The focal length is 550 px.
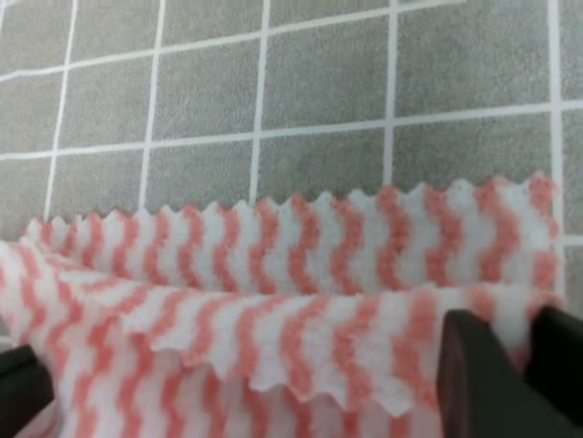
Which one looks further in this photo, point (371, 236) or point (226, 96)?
point (226, 96)

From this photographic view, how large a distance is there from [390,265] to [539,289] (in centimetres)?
4.1

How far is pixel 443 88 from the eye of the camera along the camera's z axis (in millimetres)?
174

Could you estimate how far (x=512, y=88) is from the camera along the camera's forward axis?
166 millimetres

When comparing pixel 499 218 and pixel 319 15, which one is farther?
pixel 319 15

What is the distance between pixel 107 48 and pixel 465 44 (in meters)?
0.145

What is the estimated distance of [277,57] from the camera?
0.201 metres

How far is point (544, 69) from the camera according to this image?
0.538 ft

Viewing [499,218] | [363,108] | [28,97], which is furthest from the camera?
[28,97]

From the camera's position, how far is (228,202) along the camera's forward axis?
197 millimetres

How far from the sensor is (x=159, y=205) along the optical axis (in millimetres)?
209

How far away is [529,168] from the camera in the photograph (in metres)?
0.160

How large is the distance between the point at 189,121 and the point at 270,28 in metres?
0.045

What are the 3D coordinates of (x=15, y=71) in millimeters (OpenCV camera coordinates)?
(-122, -75, 255)

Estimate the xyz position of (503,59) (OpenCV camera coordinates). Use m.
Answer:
(0.067, -0.053, 0.169)

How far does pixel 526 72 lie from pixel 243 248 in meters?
0.104

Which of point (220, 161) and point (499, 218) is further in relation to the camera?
point (220, 161)

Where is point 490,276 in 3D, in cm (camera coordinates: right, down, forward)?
(6.0, 1.2, 15.9)

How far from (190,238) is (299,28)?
0.085 meters

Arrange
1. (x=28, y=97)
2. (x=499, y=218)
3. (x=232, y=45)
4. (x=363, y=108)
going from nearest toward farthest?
(x=499, y=218)
(x=363, y=108)
(x=232, y=45)
(x=28, y=97)

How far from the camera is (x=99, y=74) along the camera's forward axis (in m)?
0.234

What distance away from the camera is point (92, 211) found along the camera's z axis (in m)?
0.221

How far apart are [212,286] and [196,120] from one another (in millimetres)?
64
